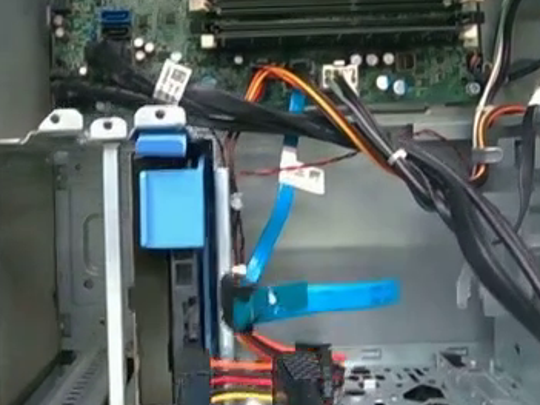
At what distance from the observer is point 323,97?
300 mm

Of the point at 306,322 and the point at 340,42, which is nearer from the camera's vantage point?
the point at 340,42

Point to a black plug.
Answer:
(330, 374)

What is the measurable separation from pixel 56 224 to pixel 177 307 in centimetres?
17.3

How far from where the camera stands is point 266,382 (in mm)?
217

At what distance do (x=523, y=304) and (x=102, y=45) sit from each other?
21.7cm

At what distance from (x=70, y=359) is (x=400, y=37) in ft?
0.863

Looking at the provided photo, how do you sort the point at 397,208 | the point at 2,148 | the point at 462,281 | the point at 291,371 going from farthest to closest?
1. the point at 397,208
2. the point at 462,281
3. the point at 2,148
4. the point at 291,371

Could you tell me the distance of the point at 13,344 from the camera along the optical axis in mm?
272

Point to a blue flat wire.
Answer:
(314,302)

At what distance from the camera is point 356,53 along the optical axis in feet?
1.124

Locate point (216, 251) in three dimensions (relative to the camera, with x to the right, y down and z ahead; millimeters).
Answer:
(-20, 17, 220)

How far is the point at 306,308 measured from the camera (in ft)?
0.607

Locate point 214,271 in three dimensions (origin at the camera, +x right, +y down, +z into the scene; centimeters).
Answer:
(-2.0, 2.5, 22.1)

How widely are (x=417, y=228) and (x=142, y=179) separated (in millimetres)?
218

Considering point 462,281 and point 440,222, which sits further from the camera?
point 440,222

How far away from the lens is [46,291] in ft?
1.094

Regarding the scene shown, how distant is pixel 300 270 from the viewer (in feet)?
1.228

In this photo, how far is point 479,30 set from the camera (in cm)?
35.3
